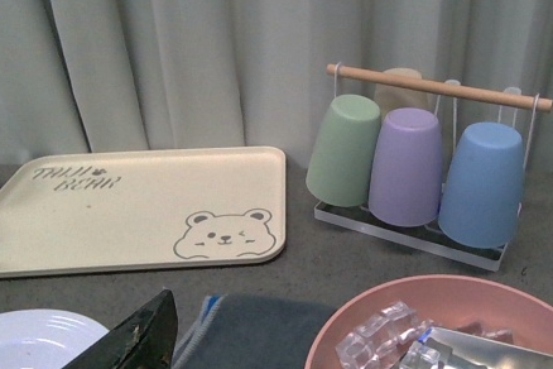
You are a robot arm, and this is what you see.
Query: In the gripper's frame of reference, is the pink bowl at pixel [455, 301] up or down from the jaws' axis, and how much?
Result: down by 0.200 m
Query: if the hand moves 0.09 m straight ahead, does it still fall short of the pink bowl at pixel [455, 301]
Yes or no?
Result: yes
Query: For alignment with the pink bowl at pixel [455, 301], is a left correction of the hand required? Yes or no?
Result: no
